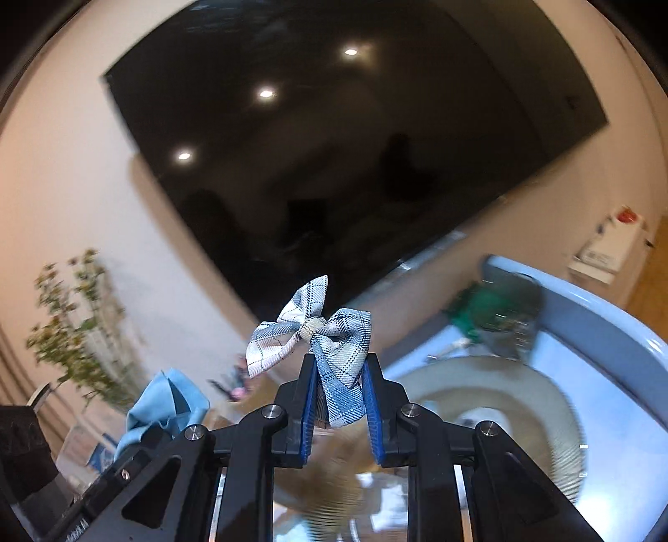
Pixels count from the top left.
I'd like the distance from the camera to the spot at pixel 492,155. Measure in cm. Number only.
27.5

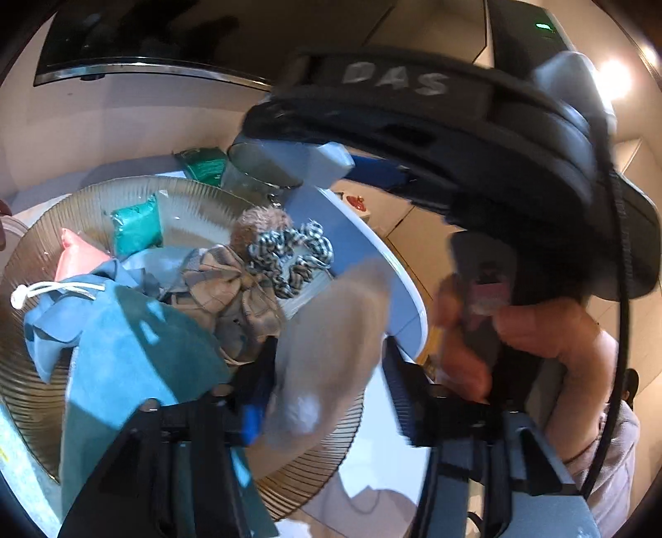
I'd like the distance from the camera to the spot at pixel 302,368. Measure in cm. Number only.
9.5

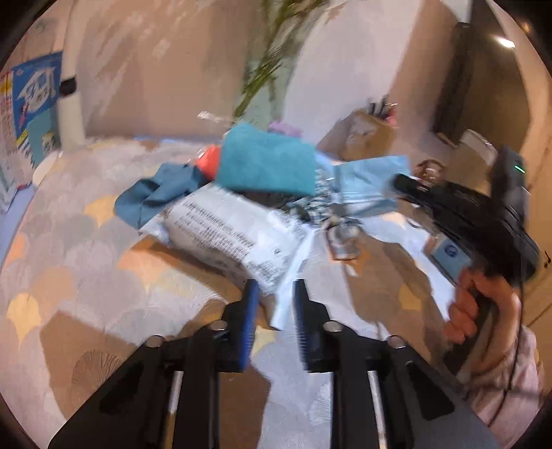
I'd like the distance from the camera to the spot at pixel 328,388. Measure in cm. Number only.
11.6

